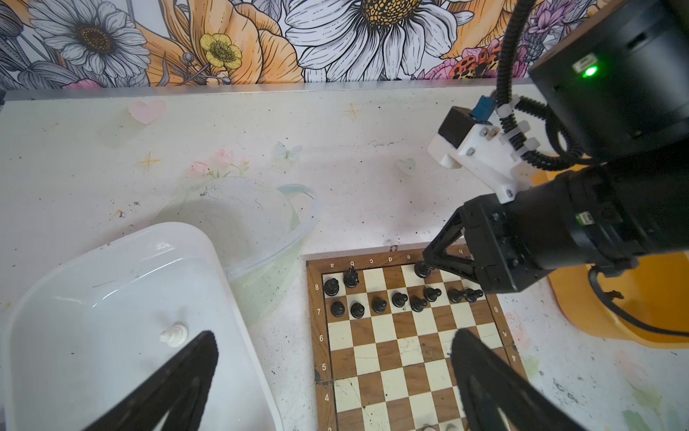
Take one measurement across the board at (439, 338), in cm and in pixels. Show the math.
Actual size ≈ 23.9 cm
Edge pixels: (313, 348), (510, 334)
Size in pixels = √((510 − 313)² + (348 − 334)²) = 197 px
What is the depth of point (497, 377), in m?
0.071
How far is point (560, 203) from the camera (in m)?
0.152
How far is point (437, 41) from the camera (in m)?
0.465
